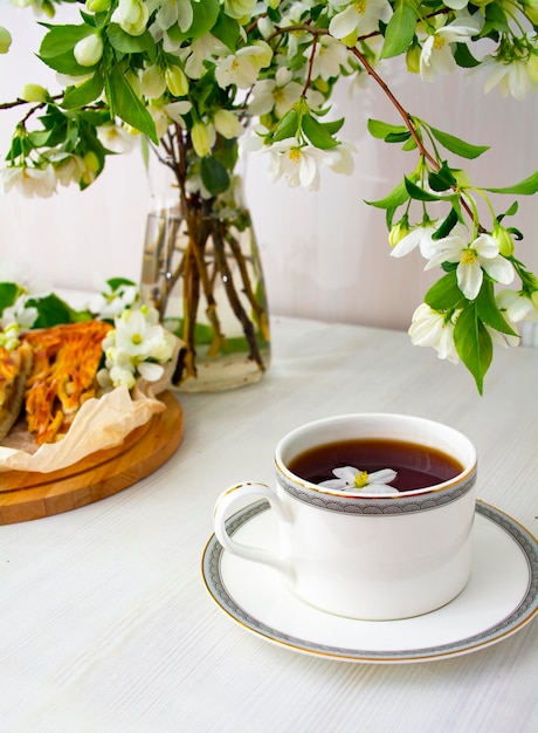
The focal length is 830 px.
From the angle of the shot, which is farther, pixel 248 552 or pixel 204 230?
pixel 204 230

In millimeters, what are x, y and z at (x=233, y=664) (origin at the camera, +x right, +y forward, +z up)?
(-20, 460, -164)

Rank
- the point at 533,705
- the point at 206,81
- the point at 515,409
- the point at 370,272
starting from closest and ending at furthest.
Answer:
the point at 533,705 < the point at 206,81 < the point at 515,409 < the point at 370,272

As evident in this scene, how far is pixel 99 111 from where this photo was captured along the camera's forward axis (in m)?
0.67

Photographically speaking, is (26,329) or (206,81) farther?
(26,329)

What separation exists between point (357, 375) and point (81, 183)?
1.14 ft

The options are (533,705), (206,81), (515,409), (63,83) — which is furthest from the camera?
(515,409)

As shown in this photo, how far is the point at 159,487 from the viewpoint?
0.67 meters

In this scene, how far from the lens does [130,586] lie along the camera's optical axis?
54 centimetres

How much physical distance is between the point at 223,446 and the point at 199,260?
0.19 meters

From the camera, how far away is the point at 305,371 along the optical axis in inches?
35.5

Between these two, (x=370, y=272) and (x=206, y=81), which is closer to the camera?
(x=206, y=81)

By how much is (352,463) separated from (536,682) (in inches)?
6.1

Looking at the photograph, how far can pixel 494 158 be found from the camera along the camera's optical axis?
910mm

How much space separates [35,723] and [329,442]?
0.74 ft

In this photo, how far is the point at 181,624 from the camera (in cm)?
50

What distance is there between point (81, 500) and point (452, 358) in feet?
1.05

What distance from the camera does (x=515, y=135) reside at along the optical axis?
891 millimetres

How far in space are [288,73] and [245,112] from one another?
0.09m

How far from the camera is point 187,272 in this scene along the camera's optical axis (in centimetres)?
82

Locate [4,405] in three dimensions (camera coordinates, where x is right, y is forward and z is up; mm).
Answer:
(-237, 747, -35)

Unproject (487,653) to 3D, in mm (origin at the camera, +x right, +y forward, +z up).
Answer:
(119, 454, -156)

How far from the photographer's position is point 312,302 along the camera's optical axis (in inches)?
43.4
